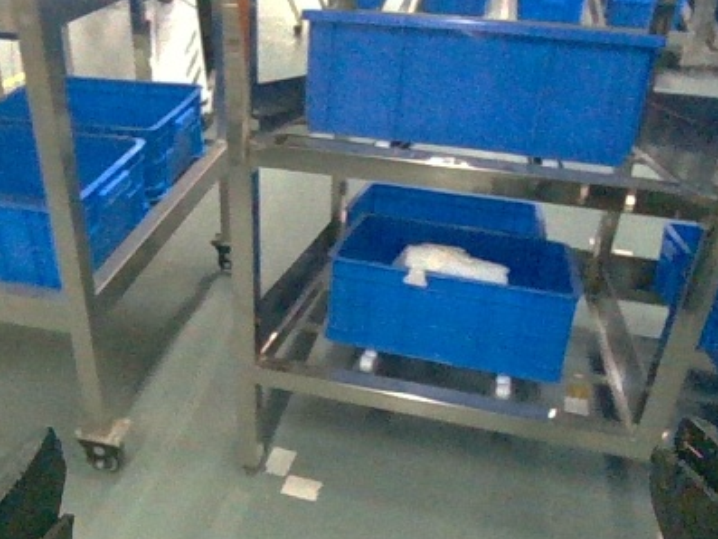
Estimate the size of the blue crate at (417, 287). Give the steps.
Real size: about 40.1 cm
Endpoints: (333, 272), (572, 316)
Apparent size = sqrt((572 - 333)^2 + (316 - 272)^2) = 243 px
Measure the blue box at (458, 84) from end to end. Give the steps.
Real size: about 44.7 cm
Endpoints: (310, 72), (644, 100)
Apparent size = sqrt((644 - 310)^2 + (100 - 72)^2) = 335 px
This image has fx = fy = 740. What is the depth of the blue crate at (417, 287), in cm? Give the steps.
Distance = focal length * real size / apparent size = 740 * 40.1 / 243 = 122.1 cm
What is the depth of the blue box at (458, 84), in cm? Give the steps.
Distance = focal length * real size / apparent size = 740 * 44.7 / 335 = 98.7 cm
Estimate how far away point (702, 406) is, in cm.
151.6
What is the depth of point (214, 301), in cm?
191.6
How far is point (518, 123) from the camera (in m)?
0.998
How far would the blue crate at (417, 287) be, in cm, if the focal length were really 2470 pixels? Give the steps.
Distance = focal length * real size / apparent size = 2470 * 40.1 / 243 = 407.6 cm
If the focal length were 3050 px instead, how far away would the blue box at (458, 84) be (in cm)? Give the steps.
Distance = focal length * real size / apparent size = 3050 * 44.7 / 335 = 407.0 cm
